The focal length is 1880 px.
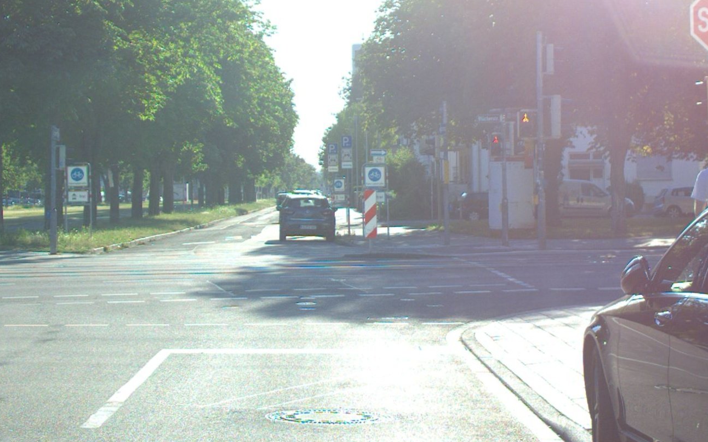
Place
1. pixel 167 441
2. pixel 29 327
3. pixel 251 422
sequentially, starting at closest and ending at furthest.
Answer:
pixel 167 441 → pixel 251 422 → pixel 29 327

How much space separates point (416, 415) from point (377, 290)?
14664 mm

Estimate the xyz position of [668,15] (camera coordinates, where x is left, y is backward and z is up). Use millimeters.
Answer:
(-7898, -47242, 5141)

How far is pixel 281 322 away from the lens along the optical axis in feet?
71.3

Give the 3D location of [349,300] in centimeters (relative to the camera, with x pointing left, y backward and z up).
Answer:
(6, -2530, -106)

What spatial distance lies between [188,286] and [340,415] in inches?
624

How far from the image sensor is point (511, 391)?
47.6 feet

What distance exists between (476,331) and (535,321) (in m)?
1.15

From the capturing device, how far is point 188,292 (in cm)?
2697

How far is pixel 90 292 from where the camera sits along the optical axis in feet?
88.9

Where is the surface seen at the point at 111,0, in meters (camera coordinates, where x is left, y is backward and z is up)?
(6.79, -52.56, 6.13)

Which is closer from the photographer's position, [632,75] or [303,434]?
[303,434]

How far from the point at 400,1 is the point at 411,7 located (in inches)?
153

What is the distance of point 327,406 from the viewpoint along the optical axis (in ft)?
43.4

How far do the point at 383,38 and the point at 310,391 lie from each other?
5629 centimetres

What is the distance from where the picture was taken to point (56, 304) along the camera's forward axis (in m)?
25.0

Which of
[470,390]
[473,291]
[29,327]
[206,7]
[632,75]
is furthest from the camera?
[206,7]

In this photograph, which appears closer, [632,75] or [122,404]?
[122,404]

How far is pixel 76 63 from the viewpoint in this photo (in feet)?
169

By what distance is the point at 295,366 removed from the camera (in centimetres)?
1621

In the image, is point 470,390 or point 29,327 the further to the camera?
point 29,327

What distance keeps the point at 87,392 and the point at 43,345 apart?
445 centimetres

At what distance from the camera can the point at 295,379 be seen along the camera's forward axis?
15.1m
